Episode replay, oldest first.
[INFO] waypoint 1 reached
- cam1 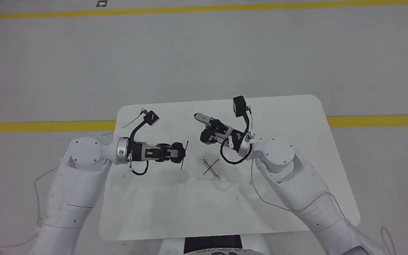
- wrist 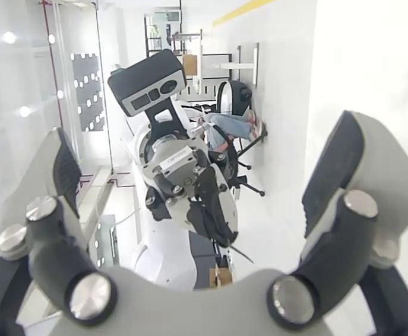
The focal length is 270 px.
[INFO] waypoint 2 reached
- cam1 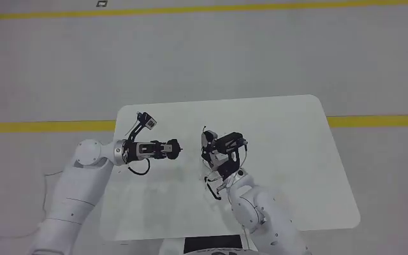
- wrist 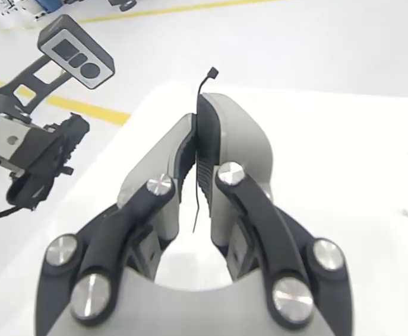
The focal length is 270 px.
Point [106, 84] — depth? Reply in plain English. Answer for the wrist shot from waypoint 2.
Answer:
The camera is separated from point [106, 84] by 2.15m.
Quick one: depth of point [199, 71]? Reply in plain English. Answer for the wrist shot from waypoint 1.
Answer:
Point [199, 71] has a depth from the camera of 2.75m.
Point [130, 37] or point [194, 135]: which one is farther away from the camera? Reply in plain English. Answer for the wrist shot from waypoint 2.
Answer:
Of point [130, 37] and point [194, 135], the camera is farther from point [130, 37].
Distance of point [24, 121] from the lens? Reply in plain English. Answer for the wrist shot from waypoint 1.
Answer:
The range from the camera to point [24, 121] is 5.73m.
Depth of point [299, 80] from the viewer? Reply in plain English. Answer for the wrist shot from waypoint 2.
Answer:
As far as I can tell, point [299, 80] is 1.39m from the camera.
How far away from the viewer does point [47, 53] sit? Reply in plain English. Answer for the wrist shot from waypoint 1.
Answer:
From where the picture was taken, point [47, 53] is about 6.32m away.
